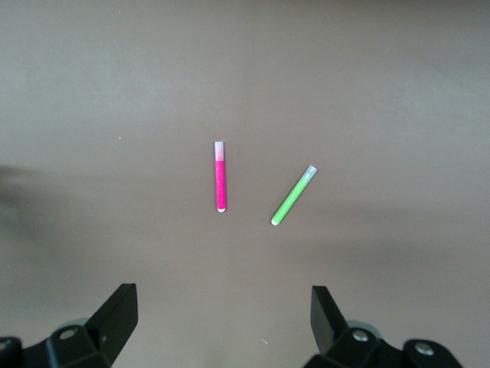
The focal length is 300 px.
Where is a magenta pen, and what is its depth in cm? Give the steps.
Location: (218, 145)
Edges: (219, 142), (221, 212)
Size in pixels = √((221 − 219)² + (212 − 142)²) = 70 px
Actual size ≈ 13.1 cm
Depth = focal length × actual size ÷ size in pixels = 300 × 13.1 ÷ 70 = 56.1 cm
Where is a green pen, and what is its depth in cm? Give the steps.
Location: (307, 176)
Edges: (273, 224), (314, 167)
Size in pixels = √((314 − 273)² + (224 − 167)²) = 70 px
Actual size ≈ 13.3 cm
Depth = focal length × actual size ÷ size in pixels = 300 × 13.3 ÷ 70 = 57.0 cm
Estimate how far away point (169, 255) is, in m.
0.596
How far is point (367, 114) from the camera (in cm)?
53.5
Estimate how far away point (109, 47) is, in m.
0.531
